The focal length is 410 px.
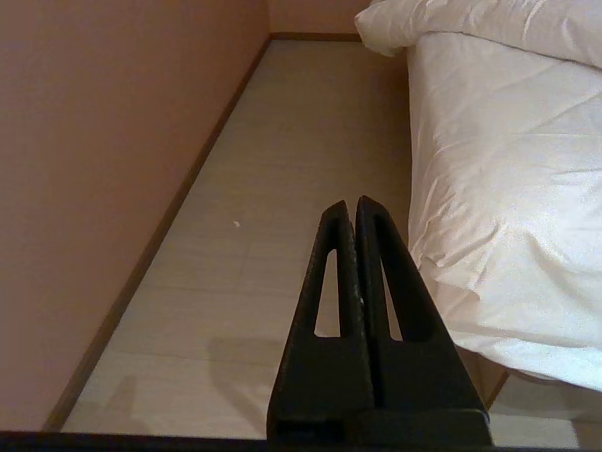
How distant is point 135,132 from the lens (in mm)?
1070

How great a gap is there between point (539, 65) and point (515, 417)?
687 mm

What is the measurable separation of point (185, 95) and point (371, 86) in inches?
36.86

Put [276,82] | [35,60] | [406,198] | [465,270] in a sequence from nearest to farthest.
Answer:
[465,270] < [35,60] < [406,198] < [276,82]

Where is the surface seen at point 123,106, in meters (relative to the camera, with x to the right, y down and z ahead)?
(-0.435, -0.293, 1.020)

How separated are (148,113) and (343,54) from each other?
4.647ft

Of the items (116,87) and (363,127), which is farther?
(363,127)

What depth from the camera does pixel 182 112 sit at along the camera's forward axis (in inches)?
52.48

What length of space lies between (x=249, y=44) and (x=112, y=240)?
4.560 feet

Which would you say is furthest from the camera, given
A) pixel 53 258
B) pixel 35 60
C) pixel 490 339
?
pixel 53 258

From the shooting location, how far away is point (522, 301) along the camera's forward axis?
516 mm

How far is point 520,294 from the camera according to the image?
511 mm

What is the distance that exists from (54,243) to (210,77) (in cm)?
95.7

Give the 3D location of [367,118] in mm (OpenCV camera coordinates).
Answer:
(278, -452, 1709)

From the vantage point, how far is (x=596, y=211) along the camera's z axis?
468mm

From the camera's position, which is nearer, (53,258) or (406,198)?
(53,258)

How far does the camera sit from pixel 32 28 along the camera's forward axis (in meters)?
0.73

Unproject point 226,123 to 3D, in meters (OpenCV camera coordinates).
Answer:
(-0.313, -0.427, 1.730)

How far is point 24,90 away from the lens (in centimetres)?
72.3

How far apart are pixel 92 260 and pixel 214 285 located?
309mm

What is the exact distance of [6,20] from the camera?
0.68 metres

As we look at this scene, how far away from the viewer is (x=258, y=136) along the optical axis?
5.427 feet

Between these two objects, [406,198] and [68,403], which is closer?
[68,403]
